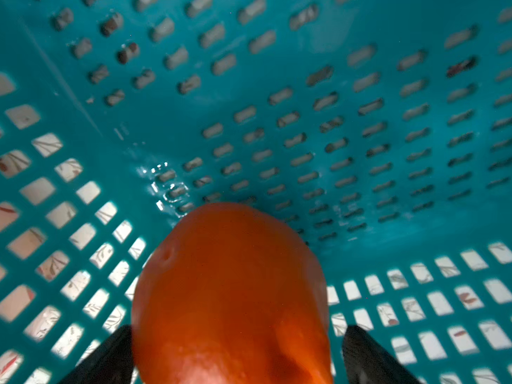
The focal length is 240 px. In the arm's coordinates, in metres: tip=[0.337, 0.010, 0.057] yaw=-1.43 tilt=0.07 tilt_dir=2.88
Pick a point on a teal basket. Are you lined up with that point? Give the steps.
Teal basket: at (390, 107)
Going straight down, the gripper lands at: (246, 252)
Error right in the image: about 0.056 m
Error up in the image: about 0.077 m
Image right, in the arm's axes = (cos(yaw), sin(yaw)) = (cos(-1.43), sin(-1.43)) = (0.140, -0.990)
Image up, in the arm's axes = (-sin(yaw), cos(yaw)) = (0.990, 0.140)
Move = error right * image right + error up * image up = 0.056 * (0.140, -0.990) + 0.077 * (0.990, 0.140) = (0.084, -0.045) m
New position = tip + move = (0.337, 0.010) + (0.084, -0.045) = (0.421, -0.035) m
Distance to move = sqrt(0.084^2 + (-0.045)^2) = 0.095 m
Lined up (within 0.02 m)? 0.095 >= 0.02, so no
